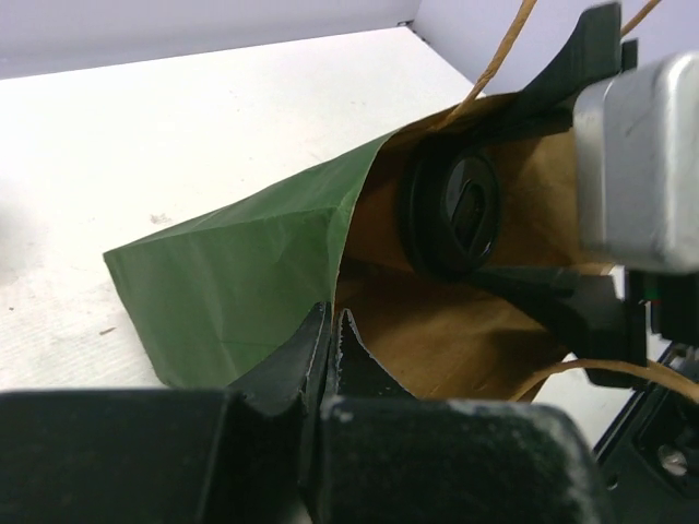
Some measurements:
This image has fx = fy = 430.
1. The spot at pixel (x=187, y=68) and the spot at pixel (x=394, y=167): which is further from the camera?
spot at pixel (x=187, y=68)
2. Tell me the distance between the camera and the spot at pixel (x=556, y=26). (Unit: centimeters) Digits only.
70.0
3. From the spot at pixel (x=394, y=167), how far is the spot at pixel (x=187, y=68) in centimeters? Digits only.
48.5
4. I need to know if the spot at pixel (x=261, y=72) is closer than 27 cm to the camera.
No.
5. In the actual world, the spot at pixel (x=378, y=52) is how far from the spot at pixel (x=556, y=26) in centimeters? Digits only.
29.6
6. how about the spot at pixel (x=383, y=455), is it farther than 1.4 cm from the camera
Yes.
